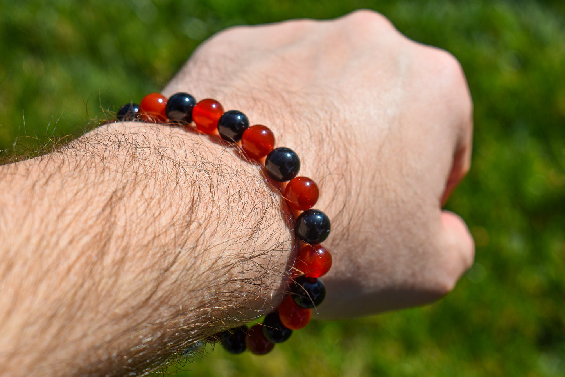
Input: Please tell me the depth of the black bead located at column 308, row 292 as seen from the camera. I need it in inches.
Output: 5.9 inches
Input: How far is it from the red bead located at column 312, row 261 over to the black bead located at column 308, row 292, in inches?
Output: 0.3 inches
